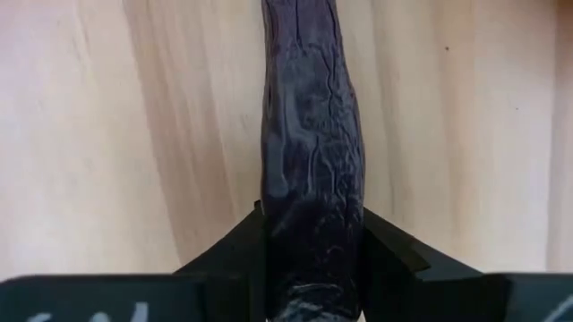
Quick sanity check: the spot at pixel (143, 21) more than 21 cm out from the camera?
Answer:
nope
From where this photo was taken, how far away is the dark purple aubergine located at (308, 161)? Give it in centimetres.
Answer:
Its depth is about 7.3 cm.
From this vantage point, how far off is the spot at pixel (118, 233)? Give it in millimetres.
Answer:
The spot at pixel (118, 233) sits about 125 mm away.
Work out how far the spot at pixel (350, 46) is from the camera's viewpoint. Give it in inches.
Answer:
About 4.0 in.
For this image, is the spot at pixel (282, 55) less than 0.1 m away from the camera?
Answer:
yep
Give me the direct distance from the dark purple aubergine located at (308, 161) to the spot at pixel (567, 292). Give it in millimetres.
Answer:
About 50 mm, straight-line.
